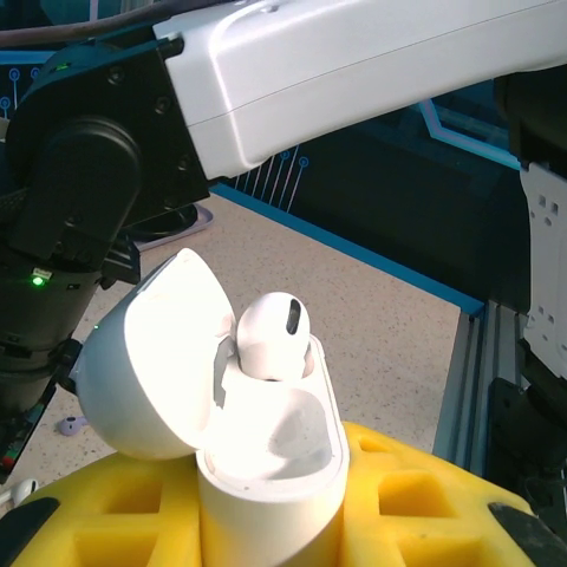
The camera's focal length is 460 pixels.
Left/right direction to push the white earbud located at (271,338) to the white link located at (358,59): right.
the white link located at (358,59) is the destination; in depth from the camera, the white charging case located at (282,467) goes farther
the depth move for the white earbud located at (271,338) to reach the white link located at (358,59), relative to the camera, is farther
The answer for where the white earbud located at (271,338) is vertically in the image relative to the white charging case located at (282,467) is up.
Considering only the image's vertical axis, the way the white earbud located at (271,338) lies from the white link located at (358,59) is down.
